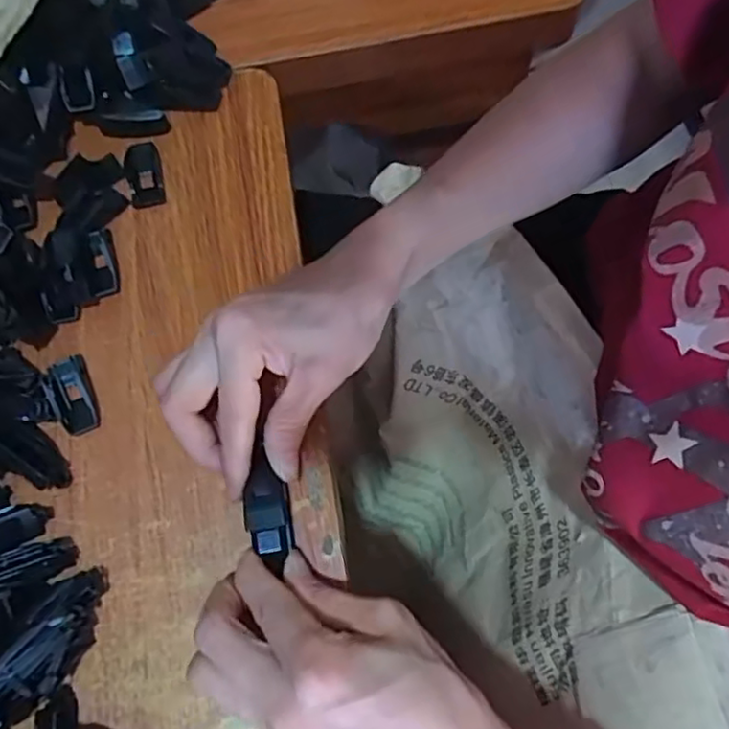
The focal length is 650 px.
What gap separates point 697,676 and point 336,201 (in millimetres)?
450

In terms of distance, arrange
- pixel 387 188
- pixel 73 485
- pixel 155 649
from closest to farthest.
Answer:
pixel 155 649 < pixel 73 485 < pixel 387 188

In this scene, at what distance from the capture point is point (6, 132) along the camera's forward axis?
1.150 feet

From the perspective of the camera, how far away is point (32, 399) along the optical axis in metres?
0.32

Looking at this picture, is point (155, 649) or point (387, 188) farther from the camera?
point (387, 188)

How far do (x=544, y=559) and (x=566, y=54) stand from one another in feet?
0.97

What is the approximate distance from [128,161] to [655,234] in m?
0.29

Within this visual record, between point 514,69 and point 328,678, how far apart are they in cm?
41.9

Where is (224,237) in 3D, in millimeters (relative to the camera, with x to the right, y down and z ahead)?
(-79, -72, 363)

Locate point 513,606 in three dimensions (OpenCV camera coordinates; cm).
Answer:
(9.6, 15.8, 42.2)

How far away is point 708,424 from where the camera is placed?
0.927ft

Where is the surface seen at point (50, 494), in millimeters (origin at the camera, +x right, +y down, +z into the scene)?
(-156, 65, 314)

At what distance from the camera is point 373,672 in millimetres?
231

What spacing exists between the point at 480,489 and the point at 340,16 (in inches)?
13.72

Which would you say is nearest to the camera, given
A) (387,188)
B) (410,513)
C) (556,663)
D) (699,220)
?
(699,220)

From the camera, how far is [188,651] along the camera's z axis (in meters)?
0.29

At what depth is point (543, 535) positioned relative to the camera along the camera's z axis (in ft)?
1.42

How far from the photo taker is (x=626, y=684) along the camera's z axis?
12.52 inches

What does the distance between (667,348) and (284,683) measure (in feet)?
0.69

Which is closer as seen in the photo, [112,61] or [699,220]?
[699,220]

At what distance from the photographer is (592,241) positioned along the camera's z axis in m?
0.44

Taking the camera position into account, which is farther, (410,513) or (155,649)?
(410,513)

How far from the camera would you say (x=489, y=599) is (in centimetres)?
45.7
